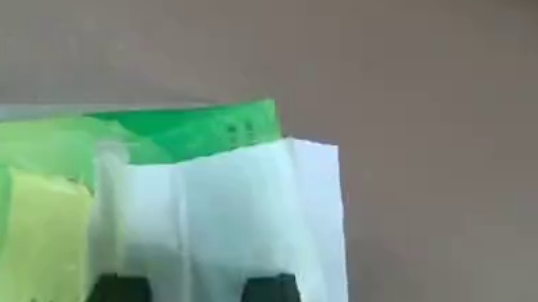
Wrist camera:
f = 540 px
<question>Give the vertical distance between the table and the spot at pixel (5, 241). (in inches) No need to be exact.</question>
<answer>2</answer>
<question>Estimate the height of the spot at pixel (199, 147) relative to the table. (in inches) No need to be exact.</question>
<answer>2</answer>
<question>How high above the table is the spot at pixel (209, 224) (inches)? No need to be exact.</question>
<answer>2</answer>
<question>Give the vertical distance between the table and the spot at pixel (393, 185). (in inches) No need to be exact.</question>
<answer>0</answer>
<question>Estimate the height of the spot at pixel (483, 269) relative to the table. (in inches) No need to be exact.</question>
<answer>0</answer>
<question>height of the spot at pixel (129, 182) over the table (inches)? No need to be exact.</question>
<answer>2</answer>
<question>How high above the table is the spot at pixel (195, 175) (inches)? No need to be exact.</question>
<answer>2</answer>
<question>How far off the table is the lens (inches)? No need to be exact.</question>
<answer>8</answer>
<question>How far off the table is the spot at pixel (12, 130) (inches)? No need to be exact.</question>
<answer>2</answer>
